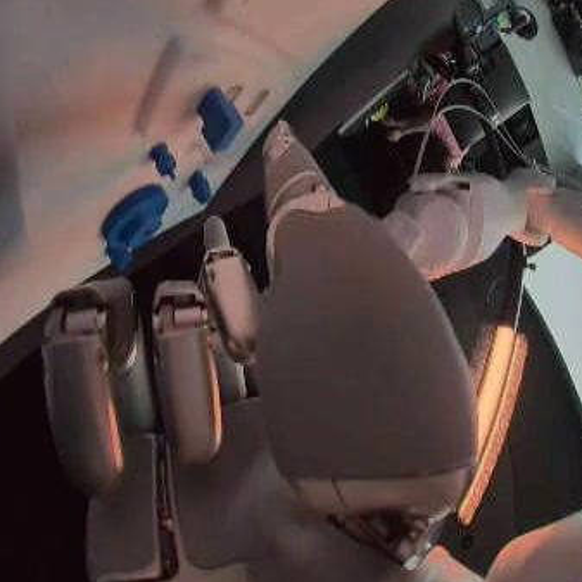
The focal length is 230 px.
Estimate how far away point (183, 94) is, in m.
0.104
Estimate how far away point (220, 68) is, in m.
0.108
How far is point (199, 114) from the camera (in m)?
0.127
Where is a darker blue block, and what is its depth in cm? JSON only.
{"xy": [218, 116], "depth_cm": 11.7}
